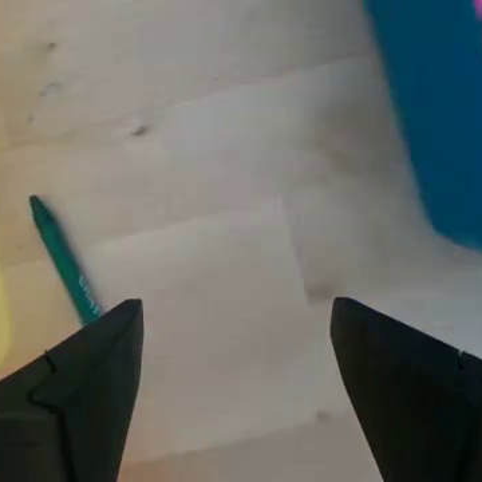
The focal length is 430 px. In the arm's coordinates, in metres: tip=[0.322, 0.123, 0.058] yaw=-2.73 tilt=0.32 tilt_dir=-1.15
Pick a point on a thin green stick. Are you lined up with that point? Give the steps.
Thin green stick: pixel (64, 257)
Where the gripper would land: (226, 286)
Offset right in the picture ≈ -0.067 m
Offset up in the picture ≈ 0.012 m
Picture right, in the arm's axes = (cos(yaw), sin(yaw)) = (cos(-2.73), sin(-2.73)) = (-0.916, -0.400)
Picture up, in the arm's axes = (-sin(yaw), cos(yaw)) = (0.400, -0.916)
Move = offset right · picture right + offset up · picture up = -0.067 · (-0.916, -0.400) + 0.012 · (0.400, -0.916) = (0.066, 0.016) m
Goal = tip + move = (0.322, 0.123) + (0.066, 0.016) = (0.388, 0.139) m
Distance to move = √(0.066² + 0.016²) = 0.068 m
Lined up (within 0.02 m)? 0.068 ≥ 0.02, so no
